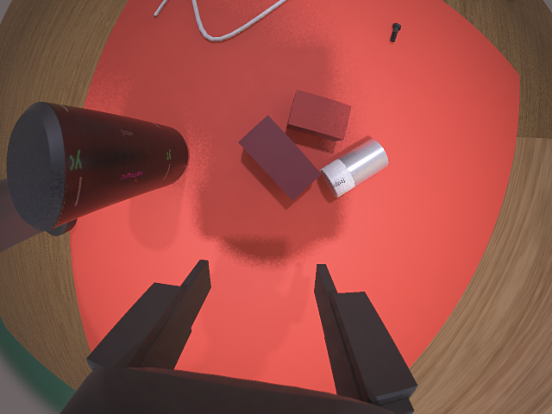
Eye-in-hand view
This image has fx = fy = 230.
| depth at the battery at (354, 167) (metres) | 0.16 |
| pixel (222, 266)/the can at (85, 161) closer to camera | can at (85, 161) |
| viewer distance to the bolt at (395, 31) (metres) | 0.15 |
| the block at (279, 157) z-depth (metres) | 0.15 |
